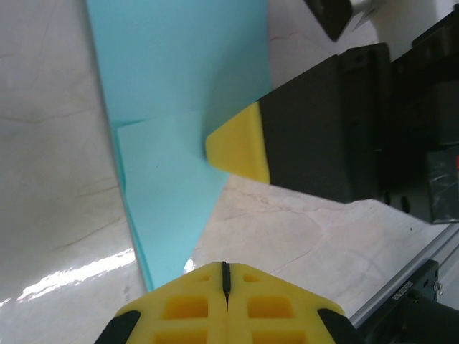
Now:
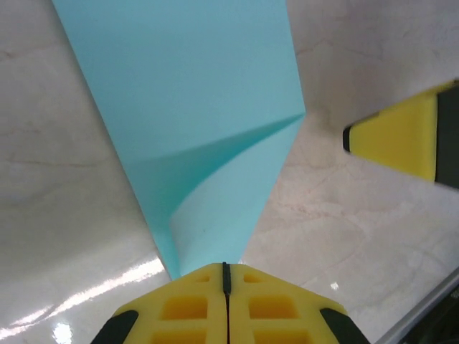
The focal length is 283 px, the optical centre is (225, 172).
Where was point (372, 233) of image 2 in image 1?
[329, 232]
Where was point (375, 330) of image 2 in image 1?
hidden
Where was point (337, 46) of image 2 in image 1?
[310, 40]
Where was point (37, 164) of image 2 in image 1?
out of view
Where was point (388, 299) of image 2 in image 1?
[339, 299]
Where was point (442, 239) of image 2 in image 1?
[389, 243]
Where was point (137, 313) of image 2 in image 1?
on the gripper
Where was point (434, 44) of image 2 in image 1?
hidden
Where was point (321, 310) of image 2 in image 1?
on the gripper
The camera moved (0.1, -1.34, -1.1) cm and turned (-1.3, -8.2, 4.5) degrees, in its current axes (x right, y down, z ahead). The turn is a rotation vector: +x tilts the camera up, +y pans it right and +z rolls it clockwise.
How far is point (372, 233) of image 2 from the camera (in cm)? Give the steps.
Match in image 1: (329, 232)
Lens distortion: small
Corrected for the turn = (329, 232) rotated by (1.3, 8.2, -4.5) degrees = (382, 219)
Shift in y = 219 - 233 = -14 px
Pixels from centre = 219 - 172 = 47 px
Depth = (focal length × move down - pixels from centre × move ahead) / shift = (283 × (-1.34) - 47 × (-1.1)) / (-14) = (-379.22 - (-51.7)) / (-14) = -327.52 / (-14) = 23.4 cm
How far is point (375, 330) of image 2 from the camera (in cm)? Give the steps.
Match in image 1: hidden, so can't triangulate
Depth by eye ≈ 24.0 cm
